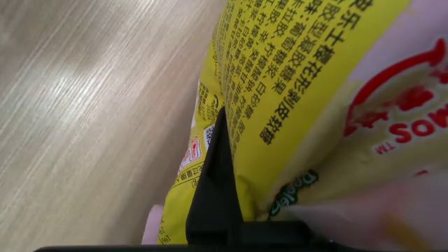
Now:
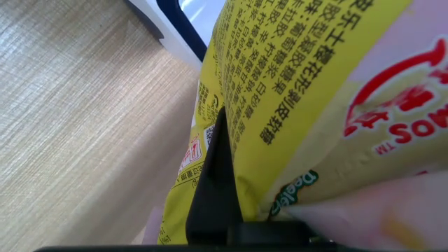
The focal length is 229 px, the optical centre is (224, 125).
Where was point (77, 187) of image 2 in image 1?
[167, 94]
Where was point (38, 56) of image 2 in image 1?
out of view
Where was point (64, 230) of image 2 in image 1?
[162, 138]
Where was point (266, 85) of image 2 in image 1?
moved
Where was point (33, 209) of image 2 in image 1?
[145, 103]
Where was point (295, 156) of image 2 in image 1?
moved
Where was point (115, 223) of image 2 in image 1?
hidden
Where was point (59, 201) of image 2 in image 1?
[158, 103]
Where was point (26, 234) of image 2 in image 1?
[141, 126]
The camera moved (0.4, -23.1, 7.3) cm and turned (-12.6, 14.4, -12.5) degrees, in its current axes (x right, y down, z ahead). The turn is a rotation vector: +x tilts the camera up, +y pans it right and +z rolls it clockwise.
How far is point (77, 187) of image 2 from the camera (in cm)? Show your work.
Same point in image 1: (167, 94)
Lens distortion: small
Corrected for the turn = (167, 94) rotated by (12.6, -14.4, 12.5) degrees = (110, 13)
Disparity in y = 13 - 187 = -174 px
Pixels from centre = 13 - 125 = -112 px
Depth = (focal length * move down - pixels from centre * move ahead) / disparity = (229 * (-23.1) - (-112) * 7.3) / (-174) = (-5289.9 - (-817.6)) / (-174) = -4472.3 / (-174) = 25.7 cm
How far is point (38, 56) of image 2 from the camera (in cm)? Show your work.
Same point in image 1: out of view, so can't triangulate
Depth ≈ 15.4 cm
